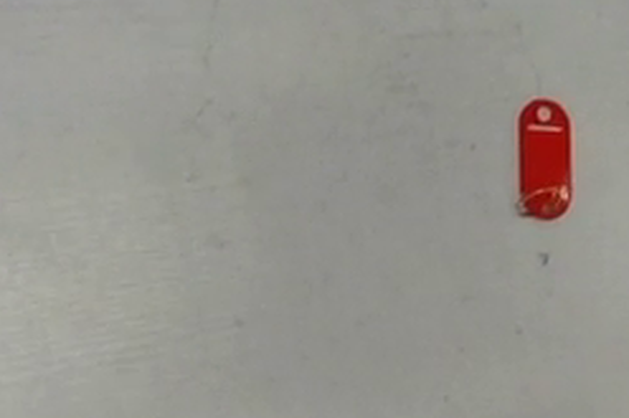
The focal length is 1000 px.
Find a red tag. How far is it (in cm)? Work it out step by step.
Position in the image: (541, 125)
Edge pixels: (545, 100), (545, 219)
Span in the image = 219 - 100 = 119 px
Physical span ≈ 4.8 cm
Distance = focal length · physical span / span in the image = 1000 · 4.8 / 119 = 40.3 cm
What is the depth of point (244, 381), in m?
0.365
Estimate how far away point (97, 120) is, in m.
0.357
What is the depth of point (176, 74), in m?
0.365
